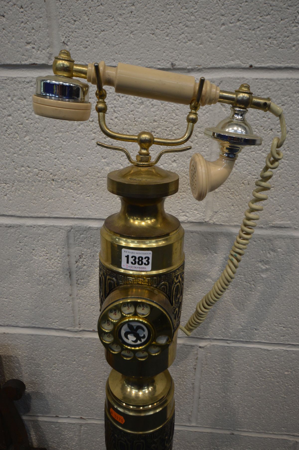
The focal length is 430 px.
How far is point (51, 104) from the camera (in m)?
0.447
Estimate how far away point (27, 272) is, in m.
0.698
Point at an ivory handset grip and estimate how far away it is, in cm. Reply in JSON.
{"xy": [154, 83], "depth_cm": 45.1}
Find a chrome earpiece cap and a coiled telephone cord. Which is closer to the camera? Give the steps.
Chrome earpiece cap: pixel (62, 88), depth ~ 44.3 cm
Coiled telephone cord: pixel (244, 229), depth ~ 55.2 cm
Compare the depths: 44.3 < 55.2
Closer to the camera: chrome earpiece cap
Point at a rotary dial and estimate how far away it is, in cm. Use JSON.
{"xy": [136, 323], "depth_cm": 47.7}
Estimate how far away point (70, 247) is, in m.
0.673
